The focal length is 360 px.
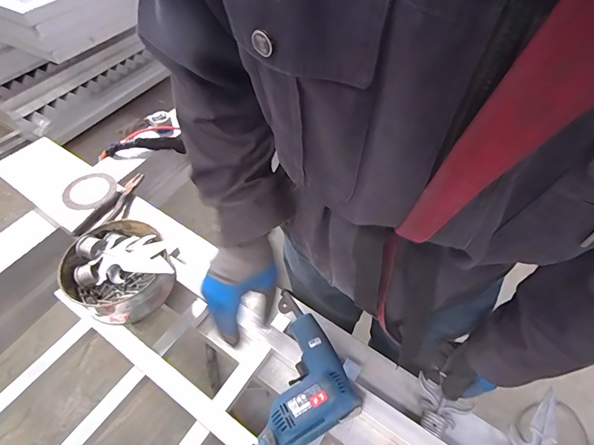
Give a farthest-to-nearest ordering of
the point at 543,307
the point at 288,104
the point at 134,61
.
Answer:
the point at 134,61
the point at 543,307
the point at 288,104

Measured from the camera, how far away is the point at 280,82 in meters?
0.24

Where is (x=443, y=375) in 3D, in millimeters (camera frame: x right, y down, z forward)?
(221, 232, 546)

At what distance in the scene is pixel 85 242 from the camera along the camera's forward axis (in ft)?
1.94

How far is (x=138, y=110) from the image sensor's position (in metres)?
2.12

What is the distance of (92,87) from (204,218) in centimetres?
119.8

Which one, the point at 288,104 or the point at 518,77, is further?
the point at 288,104

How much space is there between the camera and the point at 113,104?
202.0cm

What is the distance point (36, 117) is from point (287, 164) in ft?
7.05

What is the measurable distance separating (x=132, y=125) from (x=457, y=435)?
7.103 ft

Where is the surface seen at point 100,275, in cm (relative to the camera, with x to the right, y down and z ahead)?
(-31.1, 8.4, 57.2)

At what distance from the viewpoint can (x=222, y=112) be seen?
402 mm

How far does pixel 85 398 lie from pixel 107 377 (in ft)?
0.28

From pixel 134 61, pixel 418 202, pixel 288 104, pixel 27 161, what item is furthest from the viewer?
pixel 134 61

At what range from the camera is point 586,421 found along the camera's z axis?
1.12 meters

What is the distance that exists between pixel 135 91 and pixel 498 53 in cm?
229.4

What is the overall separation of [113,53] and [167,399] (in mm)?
1977

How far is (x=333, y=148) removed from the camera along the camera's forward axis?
26.1 centimetres

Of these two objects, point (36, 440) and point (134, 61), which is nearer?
point (36, 440)

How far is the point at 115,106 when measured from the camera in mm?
2025

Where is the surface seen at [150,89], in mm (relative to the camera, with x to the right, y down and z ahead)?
(-886, -807, 2187)

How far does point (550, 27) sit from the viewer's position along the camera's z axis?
0.15 metres
